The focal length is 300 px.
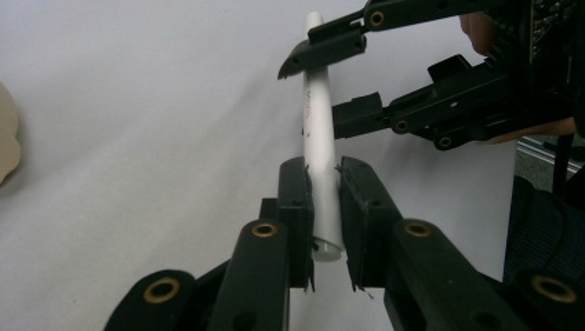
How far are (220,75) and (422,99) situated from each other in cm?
14.9

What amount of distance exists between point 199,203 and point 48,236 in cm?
7.5

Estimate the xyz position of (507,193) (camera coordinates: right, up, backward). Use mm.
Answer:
(138, -18, -192)

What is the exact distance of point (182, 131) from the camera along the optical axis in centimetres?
19.4

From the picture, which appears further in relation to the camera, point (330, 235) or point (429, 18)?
point (429, 18)

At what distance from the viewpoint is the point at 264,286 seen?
0.177ft

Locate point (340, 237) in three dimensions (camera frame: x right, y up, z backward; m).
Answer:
(0.013, -0.020, -0.085)

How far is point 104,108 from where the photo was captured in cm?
19.9

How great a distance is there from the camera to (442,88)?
0.138 metres

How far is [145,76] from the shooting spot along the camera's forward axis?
0.716 feet

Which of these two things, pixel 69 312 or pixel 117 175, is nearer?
pixel 69 312

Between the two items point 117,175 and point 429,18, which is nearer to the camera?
point 429,18

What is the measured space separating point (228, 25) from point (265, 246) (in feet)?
0.809

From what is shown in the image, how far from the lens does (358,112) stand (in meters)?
0.149

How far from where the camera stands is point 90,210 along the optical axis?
0.160 metres

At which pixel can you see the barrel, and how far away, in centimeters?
(320,130), 10.4 centimeters

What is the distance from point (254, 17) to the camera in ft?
0.891

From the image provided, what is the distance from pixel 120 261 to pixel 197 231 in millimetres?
39
